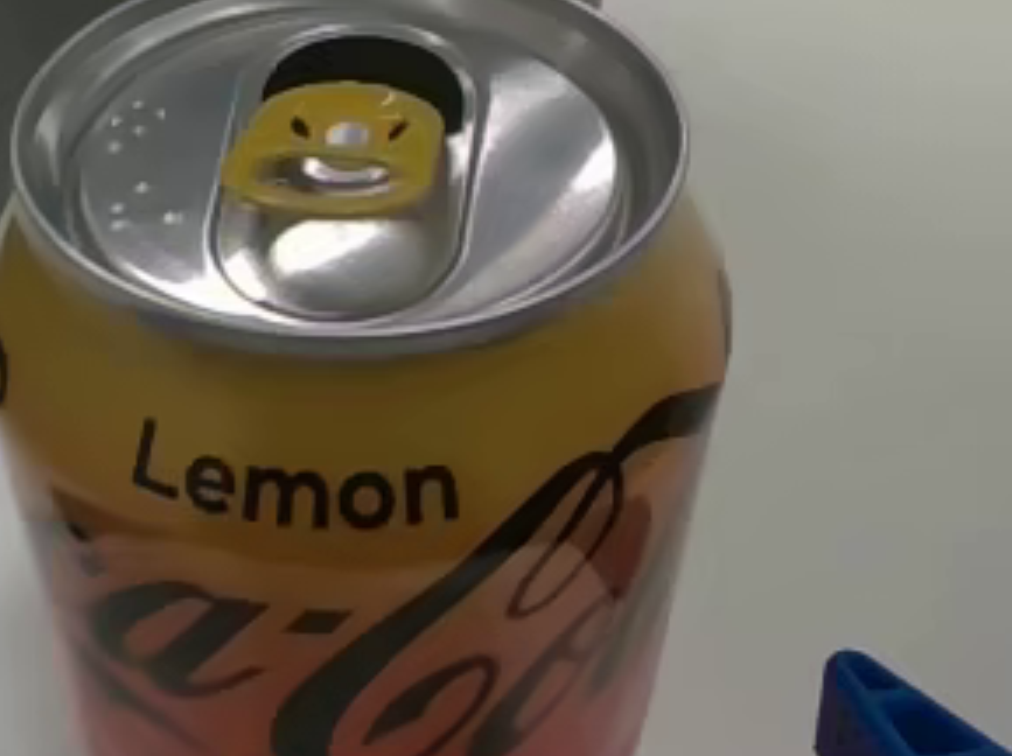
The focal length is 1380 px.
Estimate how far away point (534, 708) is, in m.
0.115
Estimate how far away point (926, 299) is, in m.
0.273
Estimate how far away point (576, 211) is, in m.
0.104
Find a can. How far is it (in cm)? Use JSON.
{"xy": [351, 425], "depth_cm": 9.5}
